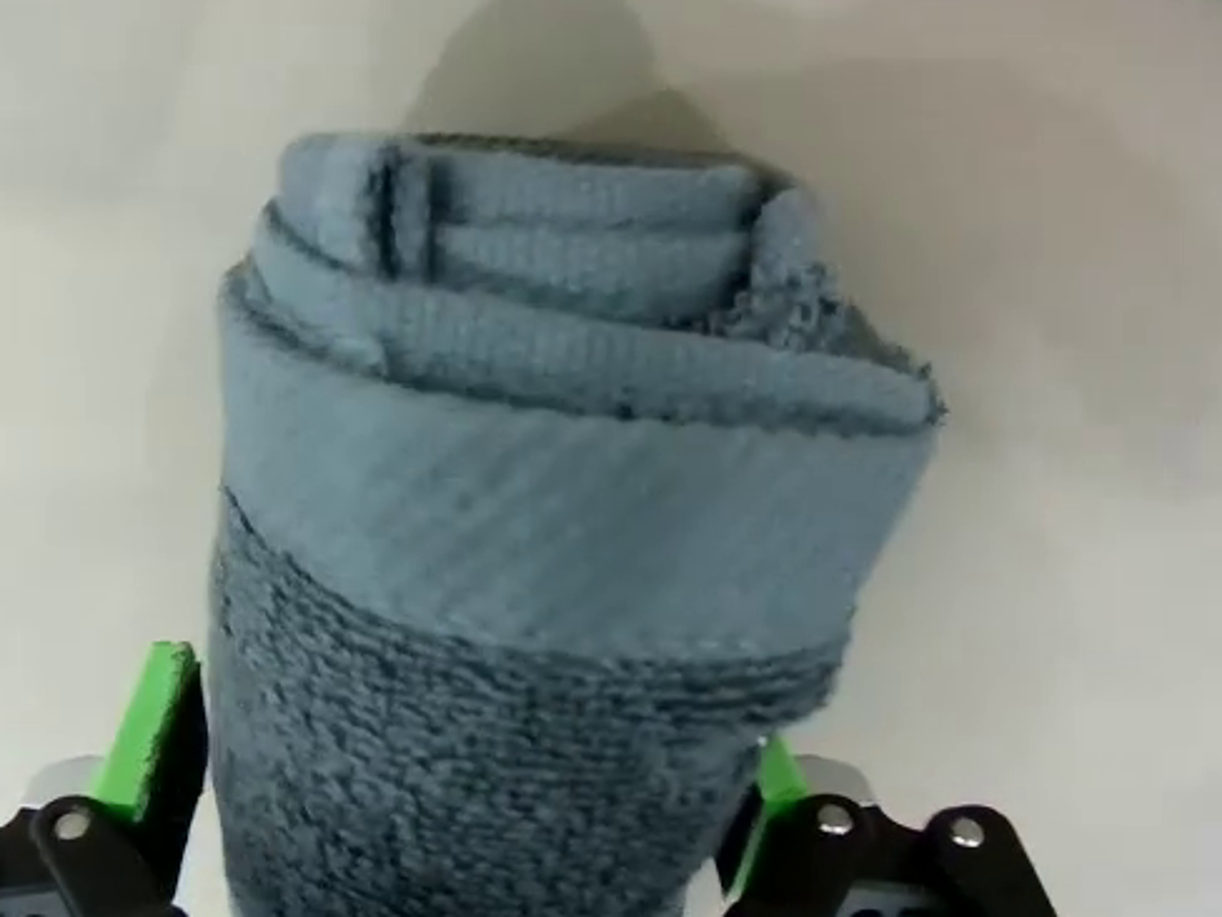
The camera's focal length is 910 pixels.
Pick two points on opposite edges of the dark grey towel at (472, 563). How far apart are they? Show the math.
Actual span ≈ 6.8 cm
Edge pixels: (213, 556), (867, 575)
Apparent span = sqrt((867 - 213)^2 + (575 - 556)^2) = 654 px
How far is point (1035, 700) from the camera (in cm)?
14.2
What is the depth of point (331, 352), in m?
0.078
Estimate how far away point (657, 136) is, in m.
0.127
